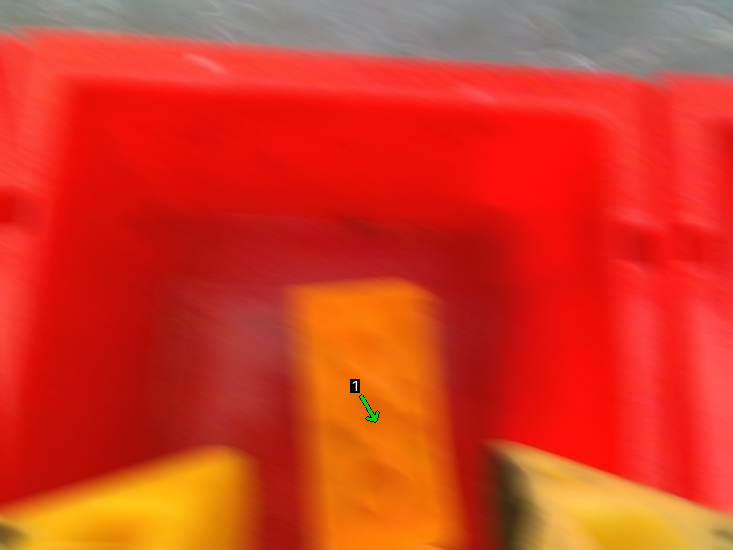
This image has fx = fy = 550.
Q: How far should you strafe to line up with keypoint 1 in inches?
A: My estimate is 0.1 inches right.
